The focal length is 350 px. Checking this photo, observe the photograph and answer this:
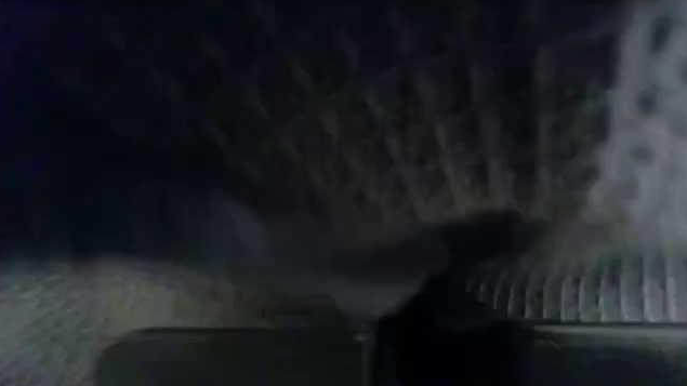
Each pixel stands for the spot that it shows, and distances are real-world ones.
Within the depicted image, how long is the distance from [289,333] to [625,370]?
1.37 inches

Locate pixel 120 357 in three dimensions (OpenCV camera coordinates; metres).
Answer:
(-0.023, 0.017, 0.036)

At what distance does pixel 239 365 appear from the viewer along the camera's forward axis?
3.6 cm

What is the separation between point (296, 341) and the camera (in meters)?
0.035

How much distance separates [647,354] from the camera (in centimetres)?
3.5

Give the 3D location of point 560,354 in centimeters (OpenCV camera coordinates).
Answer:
(2.2, 1.6, 3.5)

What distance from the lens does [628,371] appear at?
35 mm

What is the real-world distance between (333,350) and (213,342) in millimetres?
12

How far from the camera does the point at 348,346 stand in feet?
0.114

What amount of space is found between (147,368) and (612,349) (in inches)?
1.87

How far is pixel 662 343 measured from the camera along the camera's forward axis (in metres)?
0.034

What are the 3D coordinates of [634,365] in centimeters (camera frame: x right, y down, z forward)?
(3.0, 1.8, 3.5)

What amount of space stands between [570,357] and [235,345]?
1.33 inches

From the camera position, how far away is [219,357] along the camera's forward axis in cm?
3.5

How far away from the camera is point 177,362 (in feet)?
0.117

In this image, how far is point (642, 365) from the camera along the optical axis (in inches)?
1.38
